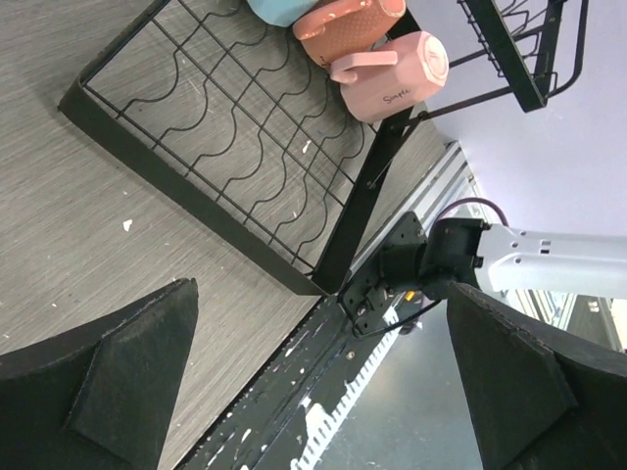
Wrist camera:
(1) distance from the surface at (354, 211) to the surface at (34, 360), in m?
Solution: 0.428 m
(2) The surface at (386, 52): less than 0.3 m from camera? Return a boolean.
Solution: false
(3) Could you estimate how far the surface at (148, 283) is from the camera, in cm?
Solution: 37.1 cm
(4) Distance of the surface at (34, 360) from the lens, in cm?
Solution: 7.8 cm
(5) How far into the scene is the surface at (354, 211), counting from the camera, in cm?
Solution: 49.1 cm
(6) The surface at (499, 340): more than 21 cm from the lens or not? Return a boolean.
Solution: false
